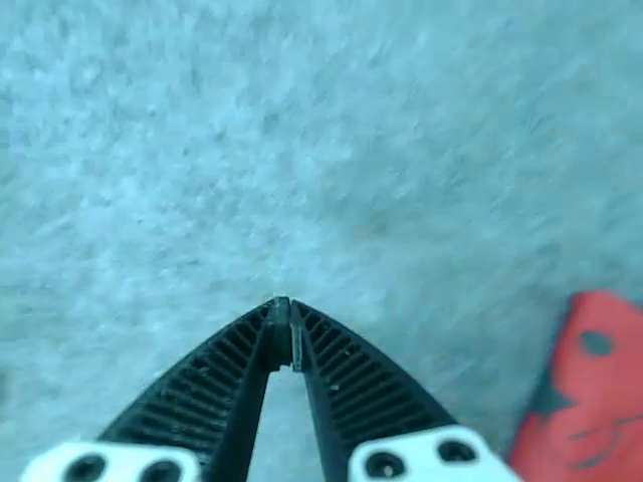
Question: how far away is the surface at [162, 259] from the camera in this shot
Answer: 6.0 inches or so.

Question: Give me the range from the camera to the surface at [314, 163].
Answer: 5.7 inches, roughly.

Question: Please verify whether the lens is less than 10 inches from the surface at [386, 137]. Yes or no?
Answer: Yes

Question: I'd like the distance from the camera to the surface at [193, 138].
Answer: About 5.6 inches.

